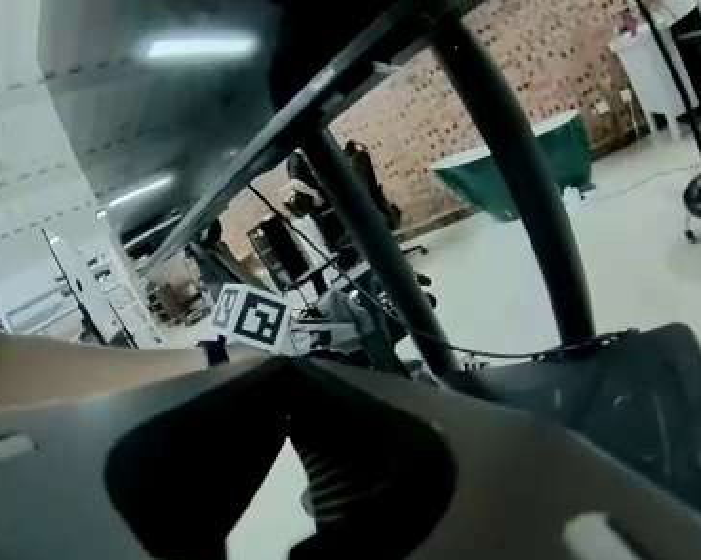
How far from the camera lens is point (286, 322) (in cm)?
34.3

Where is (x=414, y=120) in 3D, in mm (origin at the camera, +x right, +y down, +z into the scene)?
(701, -1567, 2652)

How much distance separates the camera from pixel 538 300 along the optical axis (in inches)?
56.62

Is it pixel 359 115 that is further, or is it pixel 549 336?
pixel 359 115

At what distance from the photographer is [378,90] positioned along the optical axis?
258.5 centimetres

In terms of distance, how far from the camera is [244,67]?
176 mm

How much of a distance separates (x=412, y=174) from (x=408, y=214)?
1.535 feet

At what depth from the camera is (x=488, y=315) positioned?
1.581 metres

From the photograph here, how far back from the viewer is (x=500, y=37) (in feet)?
6.286

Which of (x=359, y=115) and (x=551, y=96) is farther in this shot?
(x=359, y=115)

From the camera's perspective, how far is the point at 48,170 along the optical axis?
2113 mm

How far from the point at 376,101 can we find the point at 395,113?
239 millimetres

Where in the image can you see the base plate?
(635, 421)

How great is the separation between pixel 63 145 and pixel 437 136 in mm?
4110

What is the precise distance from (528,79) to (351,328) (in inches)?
114.39

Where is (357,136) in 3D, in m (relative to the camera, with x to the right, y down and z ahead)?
(0.117, -1.574, 2.954)

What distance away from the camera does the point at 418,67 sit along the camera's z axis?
7.635ft

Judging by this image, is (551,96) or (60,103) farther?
(551,96)
